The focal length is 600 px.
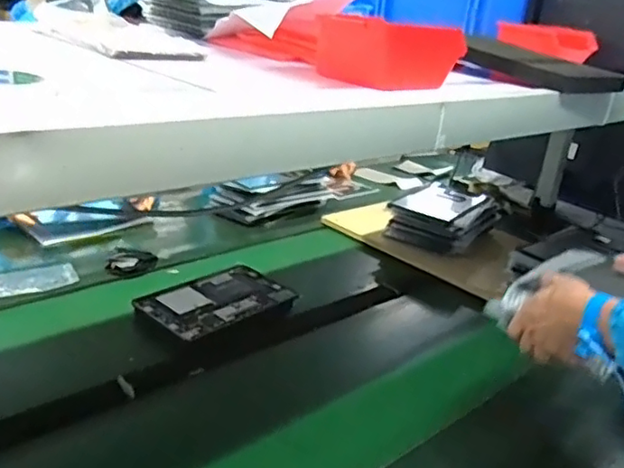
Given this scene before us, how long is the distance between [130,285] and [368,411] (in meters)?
0.510

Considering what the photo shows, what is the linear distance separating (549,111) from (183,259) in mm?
791

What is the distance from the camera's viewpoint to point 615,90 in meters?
0.826

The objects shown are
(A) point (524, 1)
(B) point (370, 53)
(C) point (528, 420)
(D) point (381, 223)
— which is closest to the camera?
(B) point (370, 53)

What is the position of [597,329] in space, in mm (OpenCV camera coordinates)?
(280, 93, 593)

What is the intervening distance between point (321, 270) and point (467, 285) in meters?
0.307

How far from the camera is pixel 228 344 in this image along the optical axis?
98.0 centimetres

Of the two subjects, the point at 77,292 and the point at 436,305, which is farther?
the point at 436,305

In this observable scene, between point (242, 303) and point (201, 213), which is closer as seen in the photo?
point (242, 303)

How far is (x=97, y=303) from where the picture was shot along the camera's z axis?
3.446 feet

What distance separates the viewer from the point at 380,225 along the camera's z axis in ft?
4.715

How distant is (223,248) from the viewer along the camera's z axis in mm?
1337

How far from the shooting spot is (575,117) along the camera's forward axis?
32.71 inches

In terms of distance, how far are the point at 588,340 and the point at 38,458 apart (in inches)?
25.86

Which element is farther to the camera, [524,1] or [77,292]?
[524,1]

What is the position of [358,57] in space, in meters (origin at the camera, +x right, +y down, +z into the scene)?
(0.050, -0.192, 0.648)

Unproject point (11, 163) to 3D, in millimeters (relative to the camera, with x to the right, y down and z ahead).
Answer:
(-169, -40, 334)

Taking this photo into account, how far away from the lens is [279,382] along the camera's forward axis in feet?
3.162

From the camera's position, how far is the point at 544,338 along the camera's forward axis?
2.320ft

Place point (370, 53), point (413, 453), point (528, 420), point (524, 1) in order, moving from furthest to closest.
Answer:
point (524, 1), point (528, 420), point (413, 453), point (370, 53)

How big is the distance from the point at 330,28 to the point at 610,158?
1.122 m

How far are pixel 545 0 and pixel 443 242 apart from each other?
541mm

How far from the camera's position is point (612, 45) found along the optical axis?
1110 millimetres
